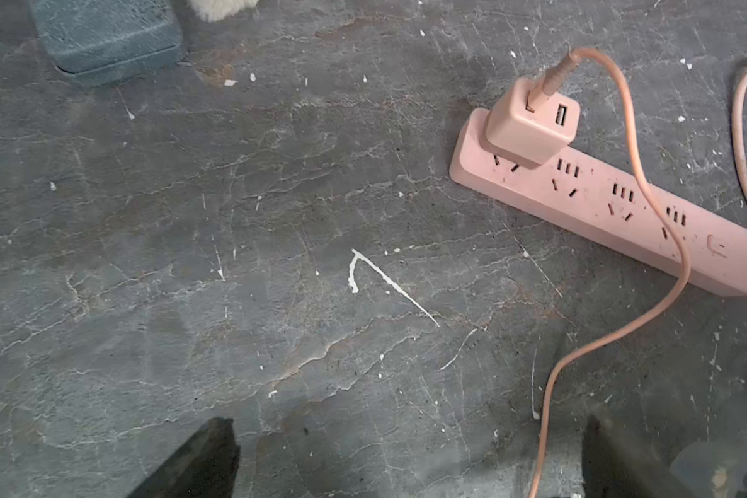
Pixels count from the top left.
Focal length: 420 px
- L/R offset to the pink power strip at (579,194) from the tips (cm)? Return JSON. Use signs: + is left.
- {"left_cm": -11.2}
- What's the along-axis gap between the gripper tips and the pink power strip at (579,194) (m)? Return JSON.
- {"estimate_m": 0.187}
